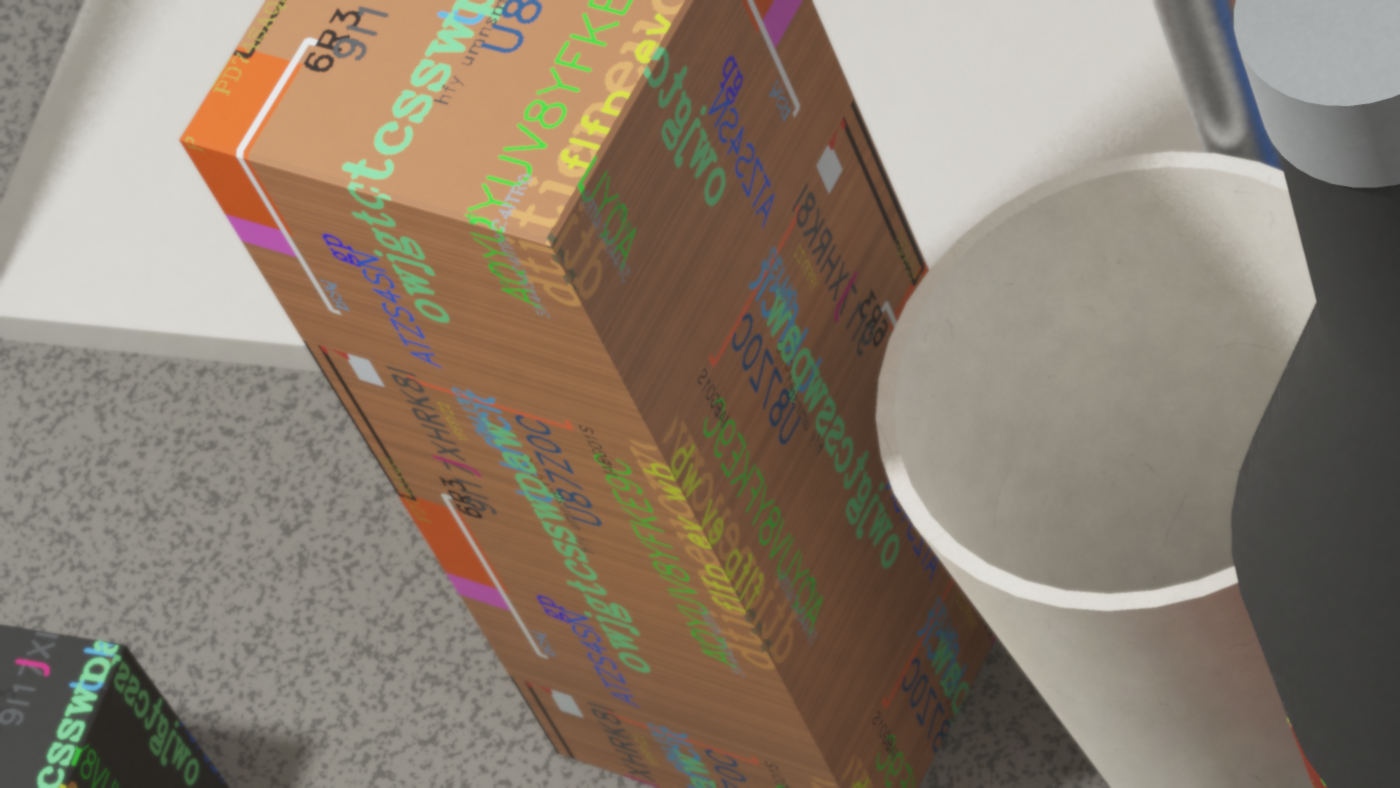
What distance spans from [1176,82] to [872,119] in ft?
0.197

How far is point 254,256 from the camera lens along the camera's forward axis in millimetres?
826

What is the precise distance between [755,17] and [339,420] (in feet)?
0.763

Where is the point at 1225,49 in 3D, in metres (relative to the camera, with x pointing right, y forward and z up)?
(0.084, 0.830, 0.055)

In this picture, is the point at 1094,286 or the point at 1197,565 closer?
the point at 1094,286

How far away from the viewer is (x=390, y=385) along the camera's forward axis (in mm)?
845

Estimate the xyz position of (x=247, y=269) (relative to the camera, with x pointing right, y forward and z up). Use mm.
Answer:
(-90, 1030, 25)

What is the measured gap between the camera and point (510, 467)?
850mm

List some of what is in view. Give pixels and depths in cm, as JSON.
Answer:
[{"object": "cup", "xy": [1110, 449], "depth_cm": 90.1}]

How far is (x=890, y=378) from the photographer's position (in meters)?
0.845

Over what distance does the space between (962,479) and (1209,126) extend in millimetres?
73

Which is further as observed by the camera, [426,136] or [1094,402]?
[1094,402]

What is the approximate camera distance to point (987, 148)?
0.995 meters

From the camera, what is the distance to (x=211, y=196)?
1043 millimetres

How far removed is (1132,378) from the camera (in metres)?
0.891

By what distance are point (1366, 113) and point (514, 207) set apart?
19.2 cm

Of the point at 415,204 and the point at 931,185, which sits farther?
the point at 931,185

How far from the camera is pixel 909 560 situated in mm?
905
